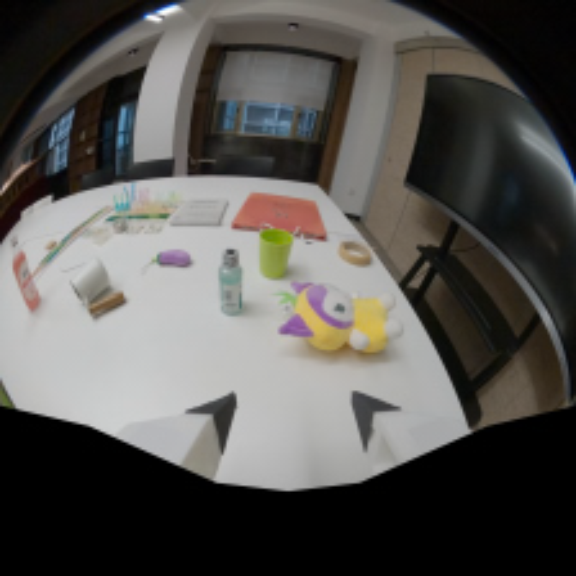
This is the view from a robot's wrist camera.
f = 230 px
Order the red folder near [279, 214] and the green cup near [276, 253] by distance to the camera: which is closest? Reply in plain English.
Between the red folder near [279, 214] and the green cup near [276, 253], the one more in the foreground is the green cup.

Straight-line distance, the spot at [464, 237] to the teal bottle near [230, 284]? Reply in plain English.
Measured in 3D, the distance from the spot at [464, 237] to the teal bottle near [230, 284] is 159.5 cm.

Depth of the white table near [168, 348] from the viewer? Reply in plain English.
The white table near [168, 348] has a depth from the camera of 31.6 cm.

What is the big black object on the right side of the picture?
It is a large flat screen on a stand.

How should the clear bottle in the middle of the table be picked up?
Grip it gently around its body, keeping it upright.

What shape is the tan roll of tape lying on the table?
It is shaped like a ring with an open center.

